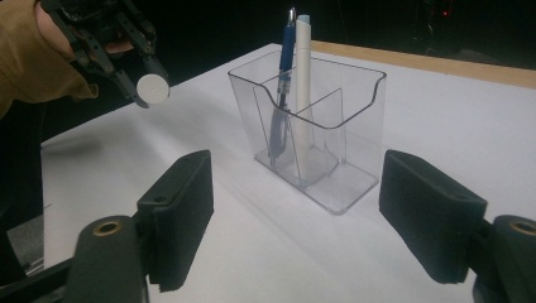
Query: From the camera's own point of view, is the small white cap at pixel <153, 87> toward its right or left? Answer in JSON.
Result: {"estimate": "left"}
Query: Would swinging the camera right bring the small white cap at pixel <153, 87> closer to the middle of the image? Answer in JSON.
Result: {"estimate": "no"}
